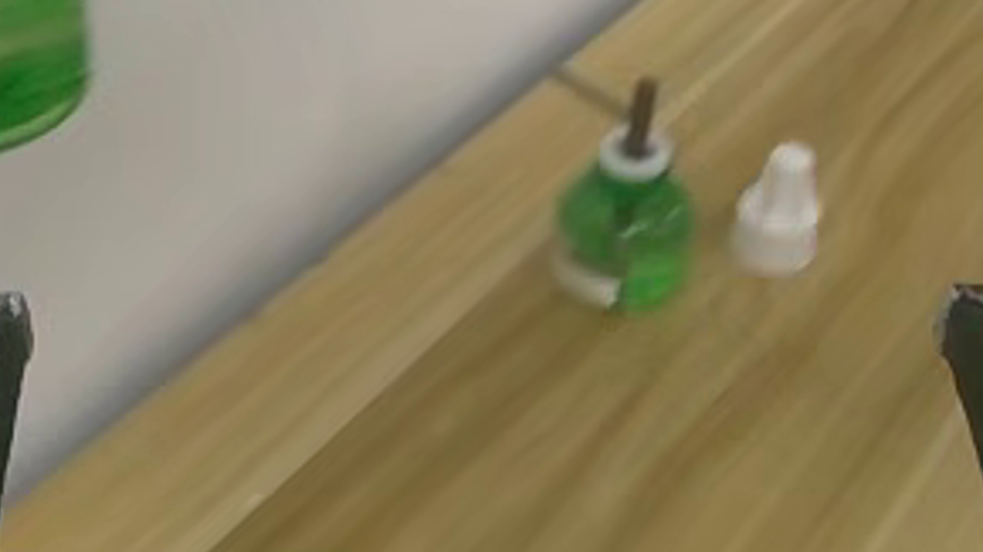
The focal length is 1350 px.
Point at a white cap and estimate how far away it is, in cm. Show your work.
Location: (777, 215)
Edge pixels: (776, 147), (776, 276)
Apparent size = 276 − 147 = 129 px
True size ≈ 4.1 cm
Depth = focal length × true size / apparent size = 1350 × 4.1 / 129 = 42.9 cm
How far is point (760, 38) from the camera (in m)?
0.521
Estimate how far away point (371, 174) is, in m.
0.459
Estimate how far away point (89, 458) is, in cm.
38.3
